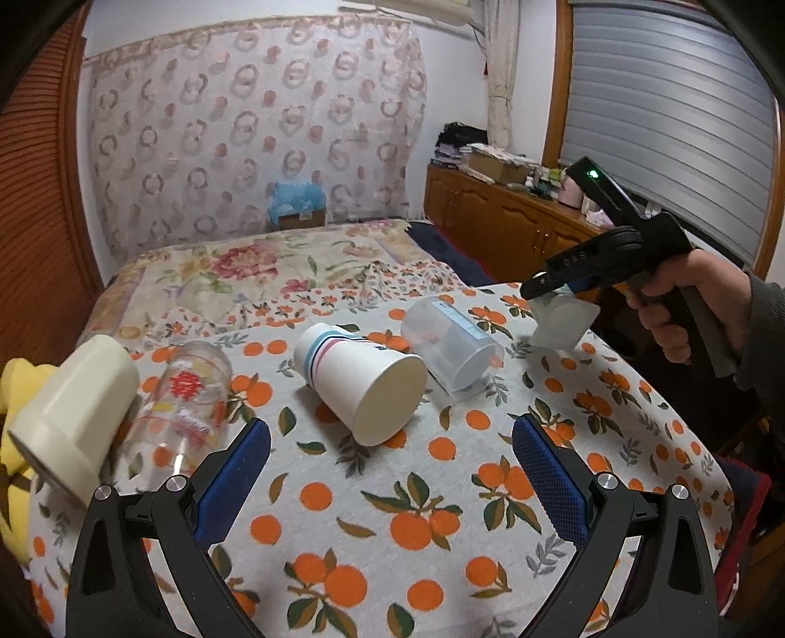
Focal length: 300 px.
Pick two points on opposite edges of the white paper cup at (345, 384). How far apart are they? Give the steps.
Physical span: about 9.7 cm
Edge pixels: (295, 367), (415, 409)
Apparent span = sqrt((415 - 295)^2 + (409 - 367)^2) = 127 px
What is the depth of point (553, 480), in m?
0.074
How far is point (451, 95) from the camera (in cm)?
171.3
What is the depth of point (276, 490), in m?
0.172
